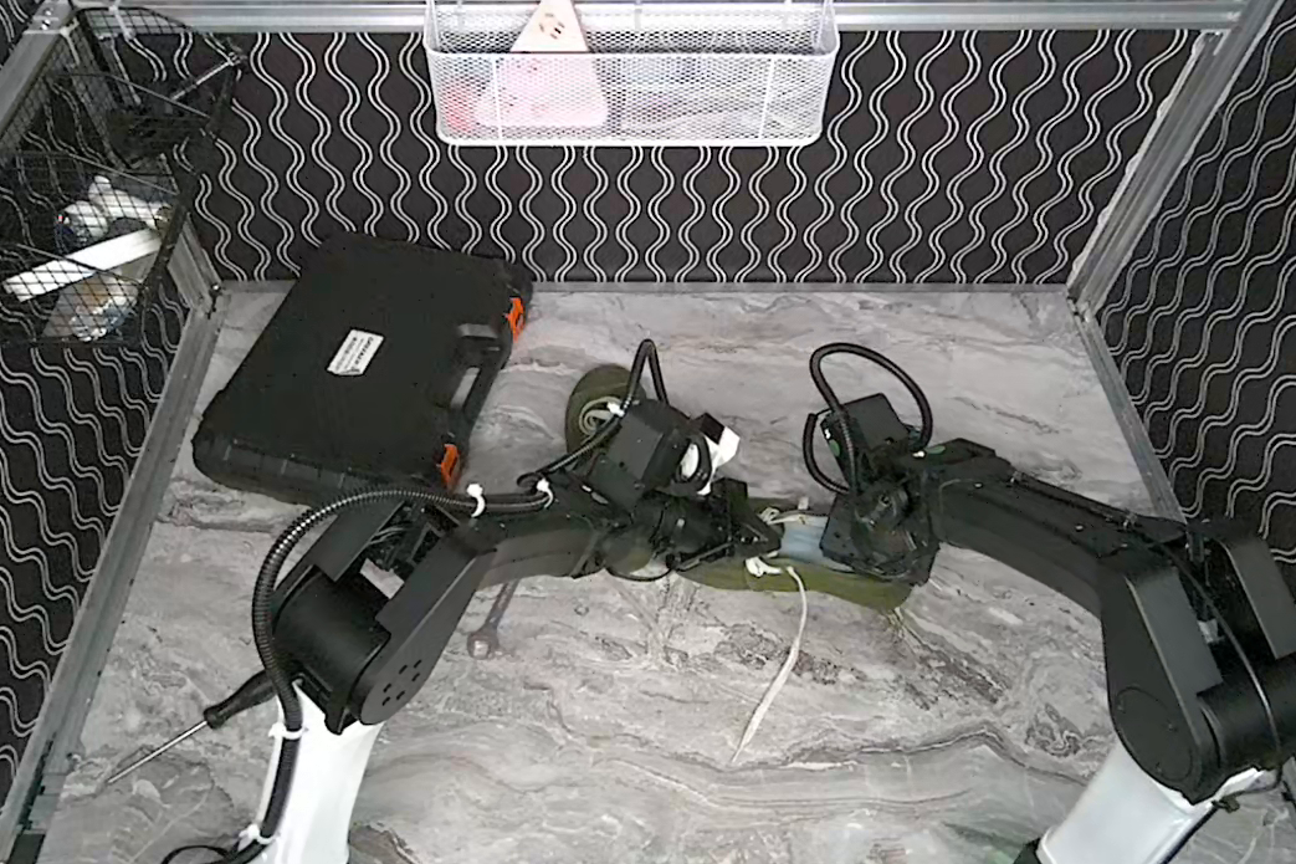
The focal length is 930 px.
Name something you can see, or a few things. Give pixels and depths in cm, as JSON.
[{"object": "black wire basket", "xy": [60, 218], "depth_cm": 85.5}, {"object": "black tool case", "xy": [357, 327], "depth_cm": 108.9}, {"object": "white items in black basket", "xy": [103, 244], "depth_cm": 76.1}, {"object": "white wire basket", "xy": [511, 65], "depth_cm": 91.1}, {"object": "pink triangle card", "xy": [548, 78], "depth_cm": 88.1}]
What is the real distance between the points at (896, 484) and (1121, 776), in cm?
23.6
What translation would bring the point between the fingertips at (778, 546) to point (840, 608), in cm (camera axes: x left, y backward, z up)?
-7.1, -3.7, -7.0
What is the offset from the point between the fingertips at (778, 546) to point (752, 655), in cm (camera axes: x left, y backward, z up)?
2.5, -0.4, -10.9
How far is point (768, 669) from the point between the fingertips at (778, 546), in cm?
12.0
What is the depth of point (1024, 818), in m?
0.822
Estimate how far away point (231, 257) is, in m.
1.247
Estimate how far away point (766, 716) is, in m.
0.879
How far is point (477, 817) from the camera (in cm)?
82.7
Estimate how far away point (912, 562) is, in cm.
86.3
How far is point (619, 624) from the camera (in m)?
0.944
